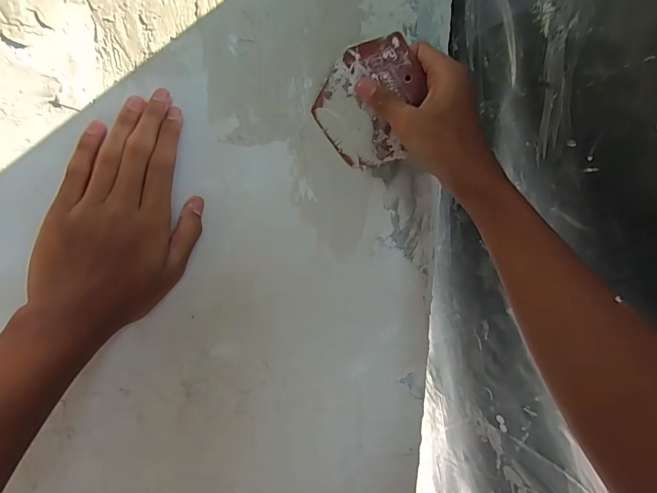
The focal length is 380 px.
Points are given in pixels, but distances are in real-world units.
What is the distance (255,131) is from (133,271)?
145 mm

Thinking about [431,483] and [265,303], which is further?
[431,483]

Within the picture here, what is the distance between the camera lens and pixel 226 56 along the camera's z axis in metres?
0.30

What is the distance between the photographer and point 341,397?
0.38 metres

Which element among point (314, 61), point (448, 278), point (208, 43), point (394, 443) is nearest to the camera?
point (208, 43)

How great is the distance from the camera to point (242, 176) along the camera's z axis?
1.053ft

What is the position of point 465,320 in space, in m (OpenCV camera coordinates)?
(0.168, 0.090, 0.469)

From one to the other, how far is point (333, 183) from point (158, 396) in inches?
9.22

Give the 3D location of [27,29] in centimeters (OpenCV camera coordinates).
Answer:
(-19.6, -14.1, 25.0)

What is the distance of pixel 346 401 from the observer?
15.16 inches

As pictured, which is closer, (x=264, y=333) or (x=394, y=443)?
(x=264, y=333)

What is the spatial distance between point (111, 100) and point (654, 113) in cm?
36.4

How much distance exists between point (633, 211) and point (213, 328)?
33.3 centimetres

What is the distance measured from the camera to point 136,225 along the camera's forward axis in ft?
0.88

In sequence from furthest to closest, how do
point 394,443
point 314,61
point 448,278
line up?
point 448,278, point 394,443, point 314,61

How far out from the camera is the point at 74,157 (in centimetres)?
26.4

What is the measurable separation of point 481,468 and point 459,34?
52.1 centimetres

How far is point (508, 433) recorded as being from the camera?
455 mm

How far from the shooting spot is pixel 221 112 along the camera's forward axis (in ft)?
1.00

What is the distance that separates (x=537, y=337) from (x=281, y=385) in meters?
0.22

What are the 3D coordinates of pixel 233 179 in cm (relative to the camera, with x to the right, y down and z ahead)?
(-7.9, -5.6, 31.9)

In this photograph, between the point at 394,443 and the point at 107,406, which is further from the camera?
the point at 394,443

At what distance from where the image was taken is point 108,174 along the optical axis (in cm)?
26.4
